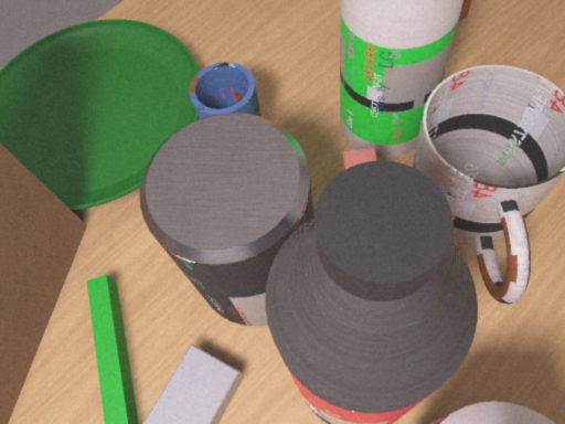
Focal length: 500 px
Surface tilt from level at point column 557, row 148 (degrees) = 89°
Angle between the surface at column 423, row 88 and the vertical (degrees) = 0°
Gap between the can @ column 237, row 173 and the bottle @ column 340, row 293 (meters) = 0.011 metres
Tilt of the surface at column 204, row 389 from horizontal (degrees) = 0°
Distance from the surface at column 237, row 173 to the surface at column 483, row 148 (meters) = 0.181 metres
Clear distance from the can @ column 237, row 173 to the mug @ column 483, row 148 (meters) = 0.062 metres
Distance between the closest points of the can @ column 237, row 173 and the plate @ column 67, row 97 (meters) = 0.055 metres
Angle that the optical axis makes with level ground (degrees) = 63°
